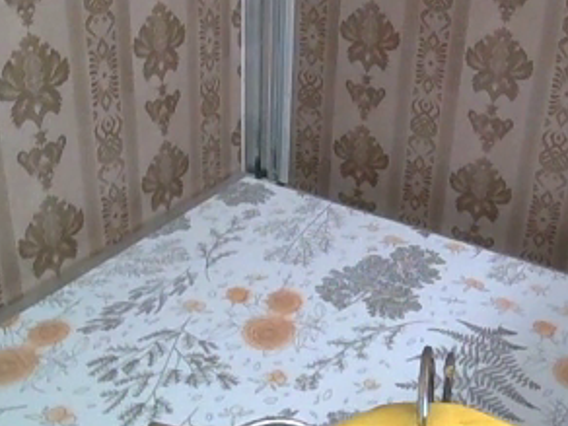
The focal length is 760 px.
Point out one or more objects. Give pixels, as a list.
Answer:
- keyring (423,380)

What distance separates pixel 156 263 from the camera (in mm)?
683

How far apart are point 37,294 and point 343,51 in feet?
1.24

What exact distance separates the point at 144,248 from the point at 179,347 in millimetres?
148

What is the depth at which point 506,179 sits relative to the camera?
0.75 meters

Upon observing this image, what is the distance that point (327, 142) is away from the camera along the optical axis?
857mm

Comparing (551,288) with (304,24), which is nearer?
(551,288)

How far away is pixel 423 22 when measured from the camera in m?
0.73

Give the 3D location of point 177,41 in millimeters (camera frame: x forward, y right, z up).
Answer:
(736, -99, 163)

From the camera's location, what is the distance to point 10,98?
601 mm

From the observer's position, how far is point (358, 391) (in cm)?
53.8

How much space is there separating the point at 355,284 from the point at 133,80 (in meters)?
0.27

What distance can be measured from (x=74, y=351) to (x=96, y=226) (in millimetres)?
166

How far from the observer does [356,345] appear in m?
0.58

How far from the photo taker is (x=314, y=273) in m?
0.67

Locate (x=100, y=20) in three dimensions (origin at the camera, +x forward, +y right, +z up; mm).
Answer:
(650, -150, 160)

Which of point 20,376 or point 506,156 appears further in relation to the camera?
point 506,156

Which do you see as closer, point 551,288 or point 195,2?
point 551,288
